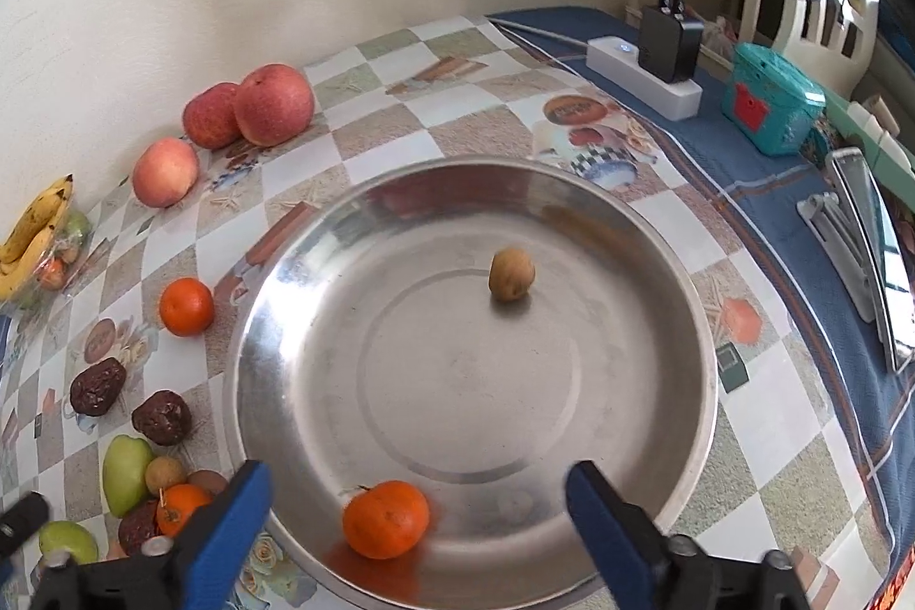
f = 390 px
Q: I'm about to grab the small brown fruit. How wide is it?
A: ~0.9 inches
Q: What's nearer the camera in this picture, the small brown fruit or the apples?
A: the small brown fruit
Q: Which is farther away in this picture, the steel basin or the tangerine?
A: the steel basin
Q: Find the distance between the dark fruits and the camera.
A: ~7.5 inches
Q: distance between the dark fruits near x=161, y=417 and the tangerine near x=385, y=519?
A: ~5.7 inches
